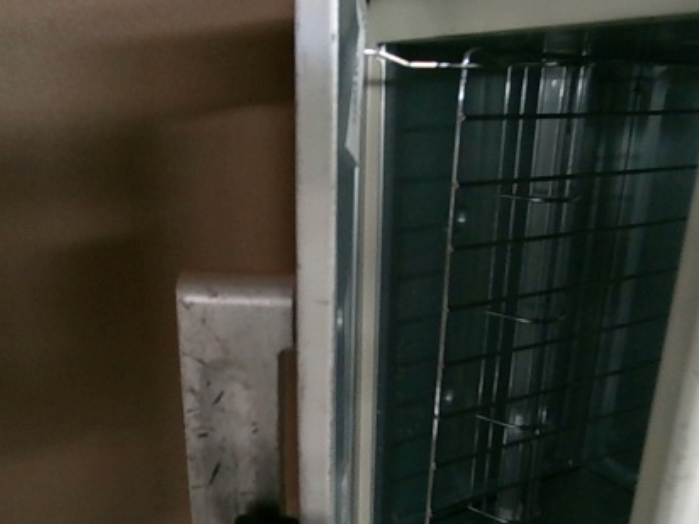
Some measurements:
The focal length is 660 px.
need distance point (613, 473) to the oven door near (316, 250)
370 millimeters

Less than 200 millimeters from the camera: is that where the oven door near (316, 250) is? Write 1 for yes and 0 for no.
1

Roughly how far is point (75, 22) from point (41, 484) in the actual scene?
195 millimeters

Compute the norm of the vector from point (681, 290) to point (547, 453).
276 millimeters

